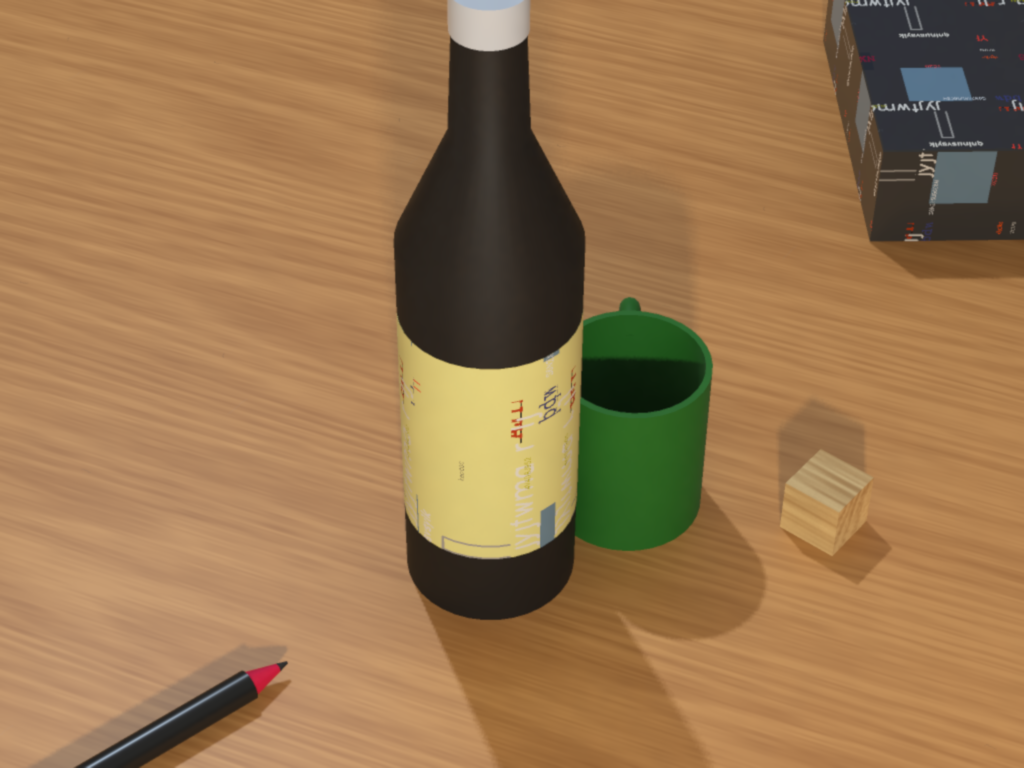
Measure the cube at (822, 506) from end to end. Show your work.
Real span ≈ 4.0 cm
Opposite edges: (804, 540), (847, 463)
Span in pixels = √((847 − 804)² + (540 − 463)²) = 88 px
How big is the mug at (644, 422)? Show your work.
Real span ≈ 10.8 cm
Opposite edges: (640, 549), (649, 312)
Span in pixels = √((649 − 640)² + (549 − 312)²) = 237 px
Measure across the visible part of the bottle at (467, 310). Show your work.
Real span ≈ 7.4 cm
Opposite edges: (396, 310), (582, 310)
Span in pixels = 582 − 396 = 186 px
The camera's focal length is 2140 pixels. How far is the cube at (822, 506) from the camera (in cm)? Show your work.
Depth = focal length × real span ÷ span in pixels = 2140 × 4.0 ÷ 88 = 97.3 cm
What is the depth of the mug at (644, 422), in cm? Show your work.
Depth = focal length × real span ÷ span in pixels = 2140 × 10.8 ÷ 237 = 97.5 cm
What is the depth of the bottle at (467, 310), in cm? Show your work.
Depth = focal length × real span ÷ span in pixels = 2140 × 7.4 ÷ 186 = 85.1 cm
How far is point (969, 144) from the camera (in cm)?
110.4
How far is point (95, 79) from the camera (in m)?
1.248
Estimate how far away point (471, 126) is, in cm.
79.3
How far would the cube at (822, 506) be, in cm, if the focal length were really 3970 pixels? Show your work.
Depth = focal length × real span ÷ span in pixels = 3970 × 4.0 ÷ 88 = 180.5 cm
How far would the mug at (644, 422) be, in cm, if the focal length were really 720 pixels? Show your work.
Depth = focal length × real span ÷ span in pixels = 720 × 10.8 ÷ 237 = 32.8 cm
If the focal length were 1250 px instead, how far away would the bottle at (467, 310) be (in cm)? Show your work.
Depth = focal length × real span ÷ span in pixels = 1250 × 7.4 ÷ 186 = 49.7 cm
